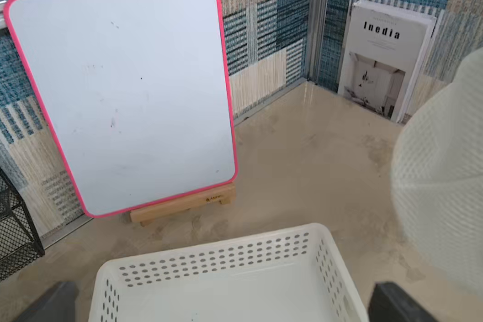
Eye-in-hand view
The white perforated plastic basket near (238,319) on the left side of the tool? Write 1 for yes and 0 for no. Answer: 0
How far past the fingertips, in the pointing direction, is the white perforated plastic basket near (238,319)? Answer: Close to 8 in.
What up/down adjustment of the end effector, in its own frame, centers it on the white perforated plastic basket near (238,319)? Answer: It's 14 in down in the gripper's frame.
